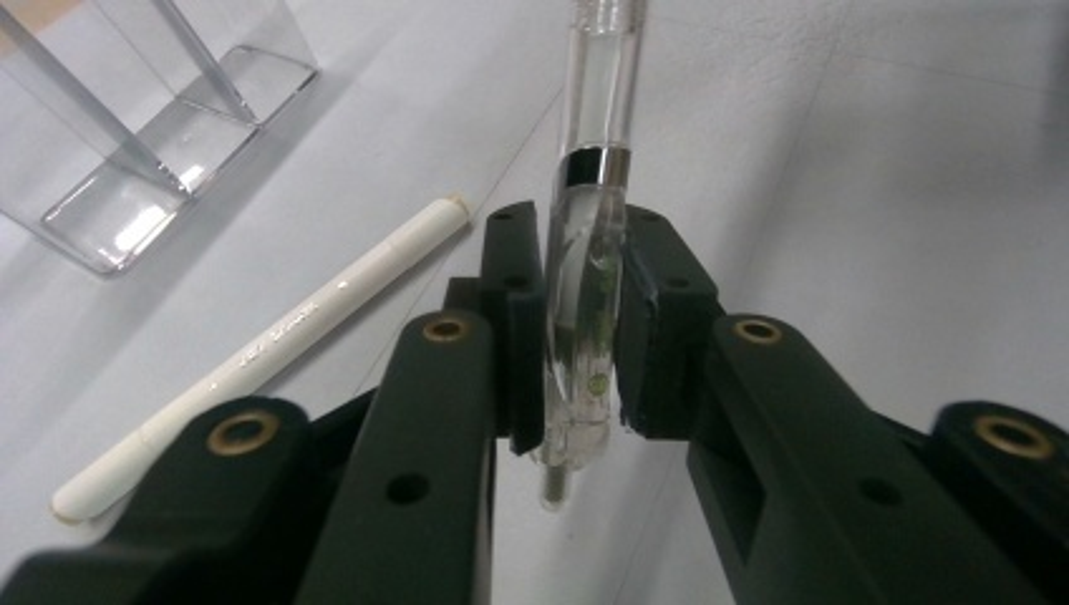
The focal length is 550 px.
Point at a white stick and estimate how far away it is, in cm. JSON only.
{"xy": [102, 485], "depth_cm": 15.2}
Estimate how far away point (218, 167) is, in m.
0.222
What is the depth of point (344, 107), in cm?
23.4
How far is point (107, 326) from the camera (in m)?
0.192
